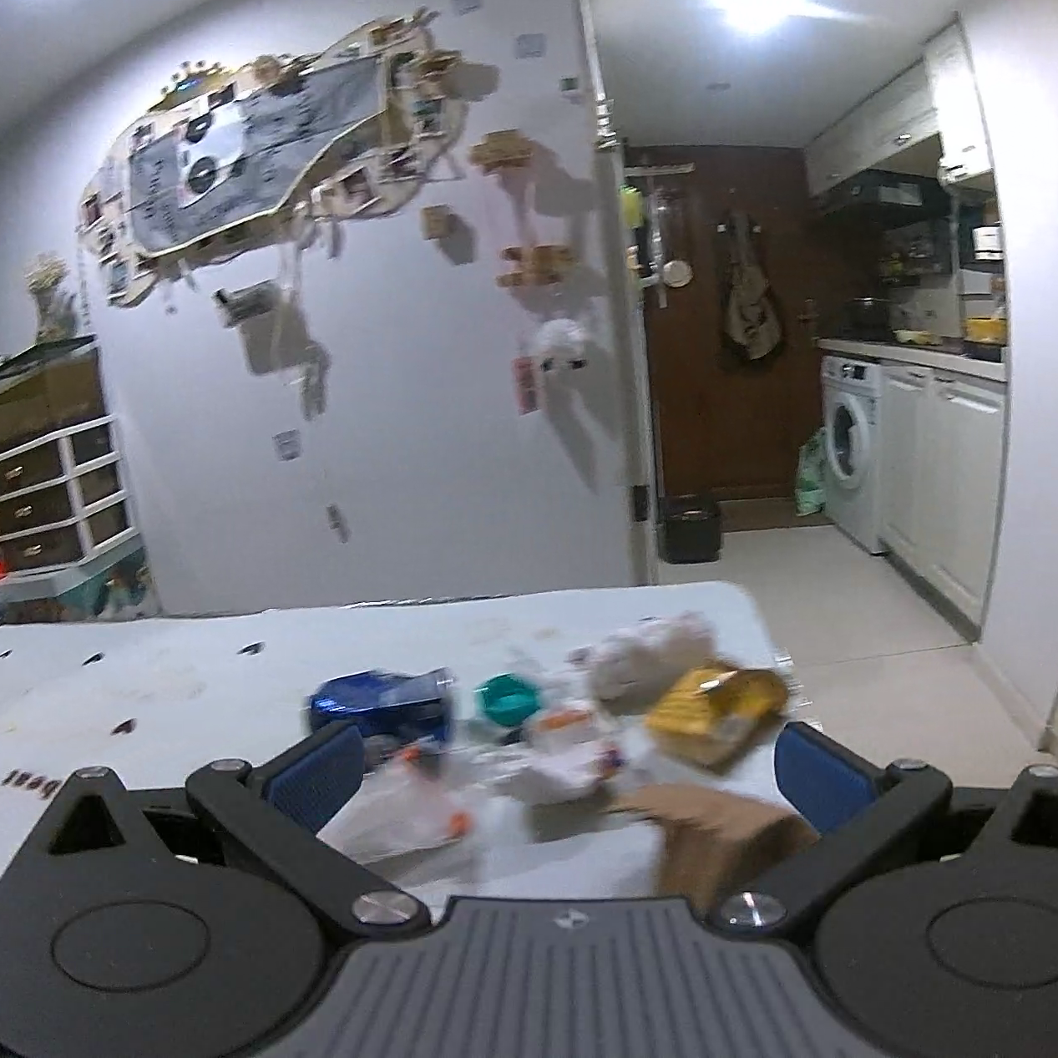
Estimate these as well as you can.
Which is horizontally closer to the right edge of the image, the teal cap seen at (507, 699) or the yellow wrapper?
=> The yellow wrapper.
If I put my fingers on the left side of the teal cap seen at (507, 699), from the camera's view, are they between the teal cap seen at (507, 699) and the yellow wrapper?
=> No.
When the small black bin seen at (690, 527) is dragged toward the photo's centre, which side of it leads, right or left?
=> Left.
